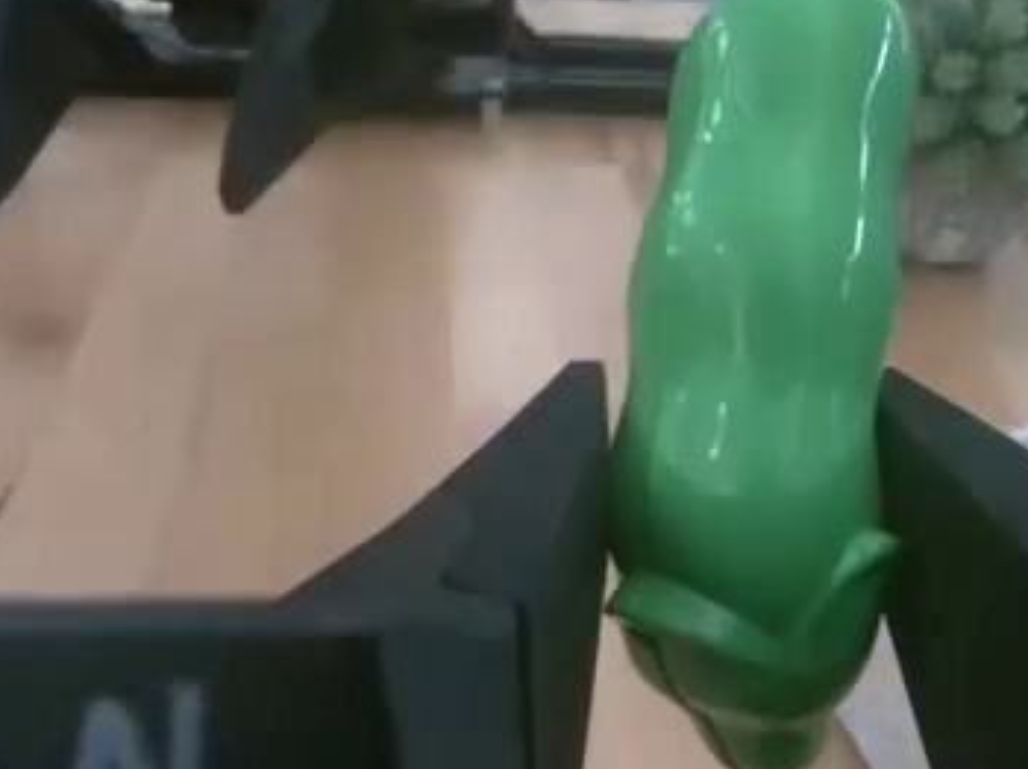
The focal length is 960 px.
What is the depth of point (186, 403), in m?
0.348
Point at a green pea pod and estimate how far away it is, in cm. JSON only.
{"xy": [765, 333], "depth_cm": 9.5}
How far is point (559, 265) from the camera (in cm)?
44.9
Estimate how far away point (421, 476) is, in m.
0.338
